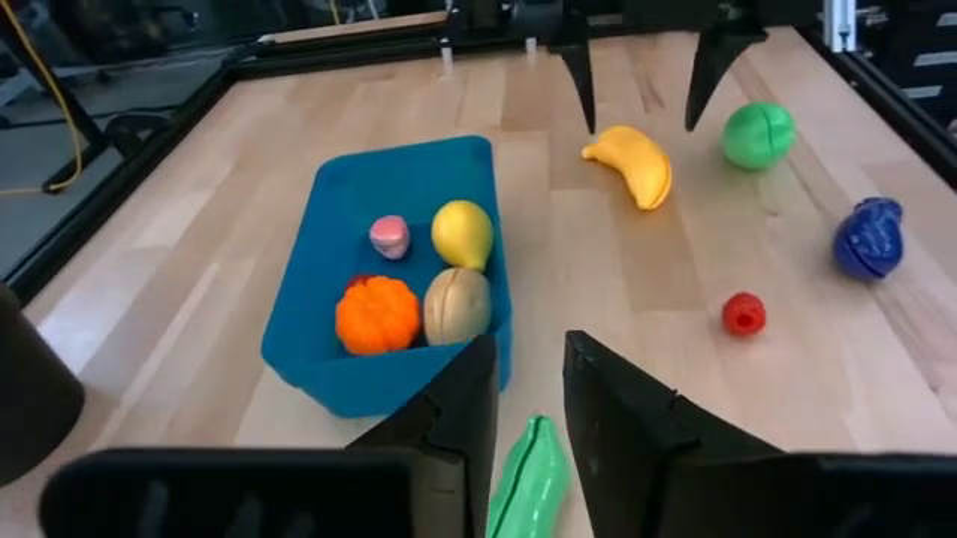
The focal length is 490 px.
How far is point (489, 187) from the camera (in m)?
0.346
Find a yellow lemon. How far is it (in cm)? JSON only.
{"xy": [462, 233], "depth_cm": 32.1}
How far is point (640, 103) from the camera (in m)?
0.480
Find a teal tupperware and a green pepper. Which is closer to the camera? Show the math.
Teal tupperware: at (323, 323), depth ~ 30.7 cm
Green pepper: at (527, 471), depth ~ 21.1 cm
Depths: 21.1 < 30.7
Closer: green pepper
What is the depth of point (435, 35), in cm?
65.0
